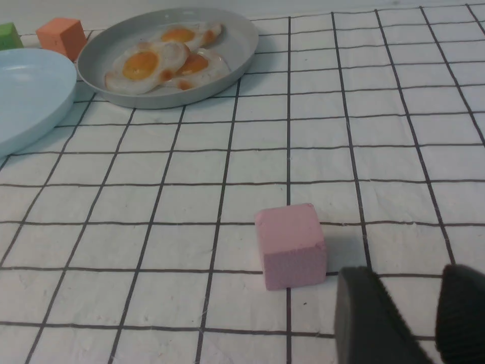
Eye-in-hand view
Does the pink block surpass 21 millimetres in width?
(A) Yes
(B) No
A
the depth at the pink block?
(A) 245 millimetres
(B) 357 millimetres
A
